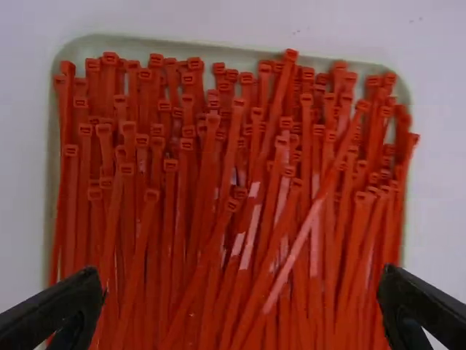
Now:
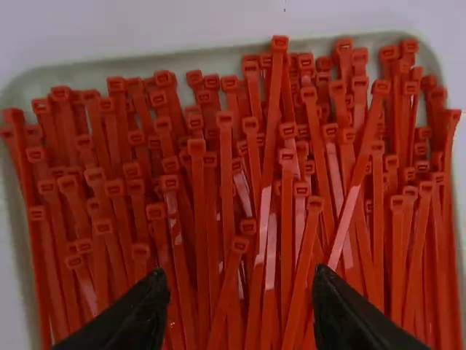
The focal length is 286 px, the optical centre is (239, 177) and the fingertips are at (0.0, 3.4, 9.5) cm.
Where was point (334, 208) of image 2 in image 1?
[311, 191]
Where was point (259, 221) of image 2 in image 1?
[250, 189]
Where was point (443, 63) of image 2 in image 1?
[413, 98]
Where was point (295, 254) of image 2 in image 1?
[274, 222]
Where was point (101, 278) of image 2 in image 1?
[114, 211]
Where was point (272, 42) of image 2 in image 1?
[285, 54]
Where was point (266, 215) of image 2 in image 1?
[256, 185]
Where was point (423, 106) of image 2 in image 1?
[393, 128]
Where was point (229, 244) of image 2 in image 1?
[223, 202]
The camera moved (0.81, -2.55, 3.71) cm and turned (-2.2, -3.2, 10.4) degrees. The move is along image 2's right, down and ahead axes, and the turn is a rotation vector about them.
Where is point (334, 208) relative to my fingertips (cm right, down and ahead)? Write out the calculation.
Same point in image 1: (311, 191)
Lens distortion: small
Without the rotation = (311, 191) rotated by (2.2, 3.2, -10.4) degrees = (329, 165)
Shift in y = 165 - 208 = -43 px
Pixels from centre = 165 - 177 = -12 px
Depth = (focal length * move down - pixels from centre * move ahead) / shift = (286 * (-2.55) - (-12) * 3.71) / (-43) = (-729.3 - (-44.52)) / (-43) = -684.78 / (-43) = 15.9 cm
Right of the camera = (x - centre x) * depth / focal length = (334 - 239) * 15.9 / 286 = 5.3 cm
Down from the camera = (y - centre y) * depth / focal length = (208 - 177) * 15.9 / 286 = 1.7 cm
From the fingertips = (right, down, depth) - fingertips = (5.3, 1.7, 15.9) - (0.0, 3.4, 9.5) = (5.3, -1.7, 6.4) cm
Between the fingers? no
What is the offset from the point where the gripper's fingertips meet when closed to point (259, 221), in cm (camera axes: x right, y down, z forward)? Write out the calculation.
Same point in image 1: (250, 189)
Lens distortion: small
Without the rotation = (250, 189) rotated by (2.2, 3.2, -10.4) degrees = (267, 174)
Shift in y = 174 - 221 = -47 px
Pixels from centre = 174 - 177 = -3 px
Depth = (focal length * move down - pixels from centre * move ahead) / shift = (286 * (-2.55) - (-3) * 3.71) / (-47) = (-729.3 - (-11.13)) / (-47) = -718.17 / (-47) = 15.3 cm
Right of the camera = (x - centre x) * depth / focal length = (259 - 239) * 15.3 / 286 = 1.1 cm
Down from the camera = (y - centre y) * depth / focal length = (221 - 177) * 15.3 / 286 = 2.4 cm
From the fingertips = (right, down, depth) - fingertips = (1.1, 2.4, 15.3) - (0.0, 3.4, 9.5) = (1.1, -1.0, 5.8) cm
Between the fingers? no
